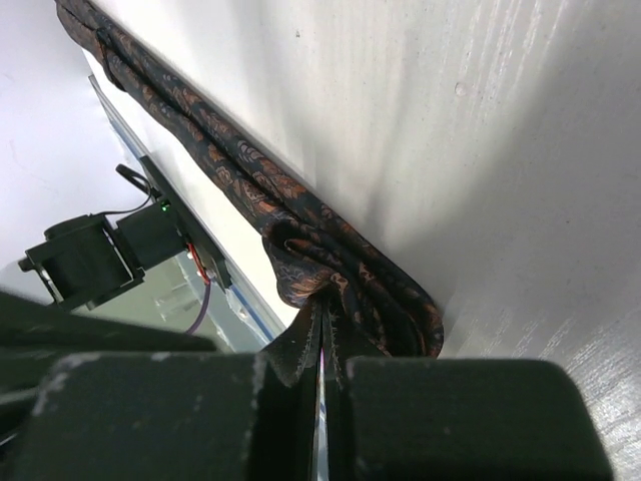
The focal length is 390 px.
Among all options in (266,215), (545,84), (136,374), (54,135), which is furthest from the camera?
(54,135)

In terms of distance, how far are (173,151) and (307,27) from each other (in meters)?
0.25

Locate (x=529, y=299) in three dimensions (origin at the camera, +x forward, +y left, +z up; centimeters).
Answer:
(9.3, -5.0, -0.9)

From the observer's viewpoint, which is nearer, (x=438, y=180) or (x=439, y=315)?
(x=438, y=180)

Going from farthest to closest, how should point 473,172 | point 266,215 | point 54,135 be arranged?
1. point 54,135
2. point 266,215
3. point 473,172

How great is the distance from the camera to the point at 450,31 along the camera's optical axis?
0.07 meters

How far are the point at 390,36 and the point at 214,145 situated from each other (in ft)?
0.43

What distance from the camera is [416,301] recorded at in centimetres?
12.2

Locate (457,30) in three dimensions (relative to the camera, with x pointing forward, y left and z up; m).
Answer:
(0.072, -0.026, 0.046)

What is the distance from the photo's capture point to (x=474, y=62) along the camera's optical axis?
0.237 feet

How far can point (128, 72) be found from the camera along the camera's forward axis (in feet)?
0.80

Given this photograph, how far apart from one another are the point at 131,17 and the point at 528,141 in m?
0.27

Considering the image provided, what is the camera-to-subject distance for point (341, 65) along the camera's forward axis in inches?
4.06

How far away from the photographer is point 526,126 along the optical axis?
71 mm

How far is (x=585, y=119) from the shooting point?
62 millimetres

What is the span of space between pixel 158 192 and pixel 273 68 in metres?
0.37

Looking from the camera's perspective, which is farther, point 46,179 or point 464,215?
point 46,179

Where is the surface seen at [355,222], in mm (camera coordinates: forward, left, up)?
(139, -11, 14)

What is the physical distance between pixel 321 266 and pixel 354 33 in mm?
73

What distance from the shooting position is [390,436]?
0.093 feet

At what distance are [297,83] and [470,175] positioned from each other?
6.7 cm

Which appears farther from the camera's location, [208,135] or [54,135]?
[54,135]

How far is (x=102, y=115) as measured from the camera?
58.8 centimetres
